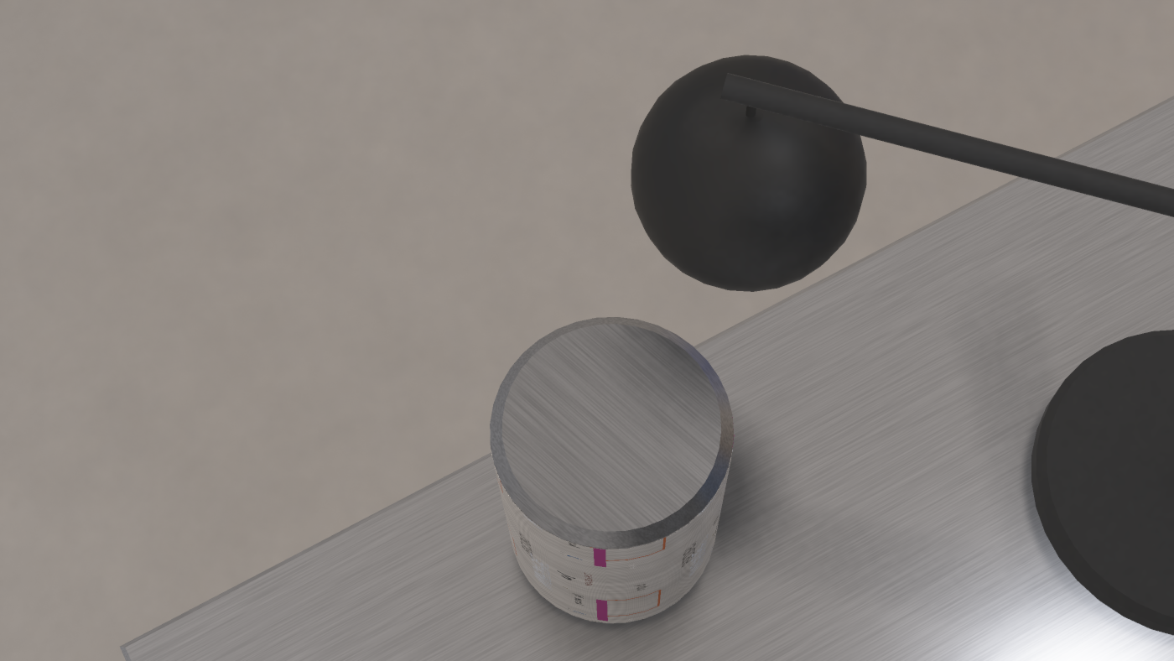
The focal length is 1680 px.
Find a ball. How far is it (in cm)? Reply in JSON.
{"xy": [745, 179], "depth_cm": 44.9}
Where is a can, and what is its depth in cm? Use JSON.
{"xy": [612, 466], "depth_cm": 50.0}
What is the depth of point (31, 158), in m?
1.488
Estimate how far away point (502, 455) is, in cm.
50.3
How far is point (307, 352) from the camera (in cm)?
141.3
